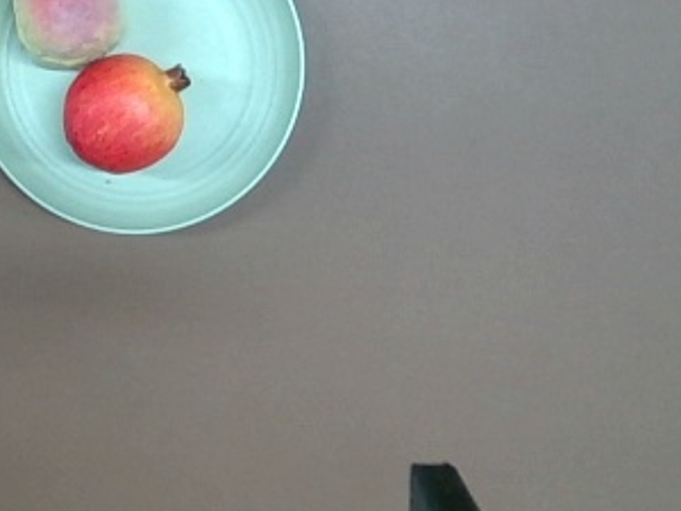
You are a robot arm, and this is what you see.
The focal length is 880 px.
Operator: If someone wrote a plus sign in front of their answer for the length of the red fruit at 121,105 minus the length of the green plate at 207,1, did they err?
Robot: Yes
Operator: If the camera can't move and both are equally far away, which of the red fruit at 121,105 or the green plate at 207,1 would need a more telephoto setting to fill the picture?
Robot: The red fruit
